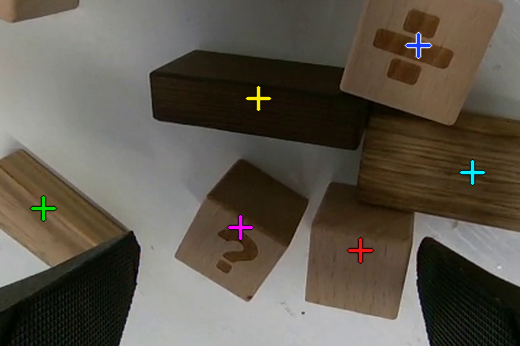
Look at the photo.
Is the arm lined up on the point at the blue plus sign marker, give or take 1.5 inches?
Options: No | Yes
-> No
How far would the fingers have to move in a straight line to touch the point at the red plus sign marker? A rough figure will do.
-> 1 inch
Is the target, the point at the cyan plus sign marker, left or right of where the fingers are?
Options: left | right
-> right
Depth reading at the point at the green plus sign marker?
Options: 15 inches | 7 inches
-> 7 inches
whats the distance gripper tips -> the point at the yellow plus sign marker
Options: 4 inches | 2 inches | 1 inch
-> 2 inches
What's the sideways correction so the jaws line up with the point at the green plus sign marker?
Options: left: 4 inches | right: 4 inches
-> left: 4 inches
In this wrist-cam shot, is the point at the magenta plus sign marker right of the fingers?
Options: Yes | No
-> No
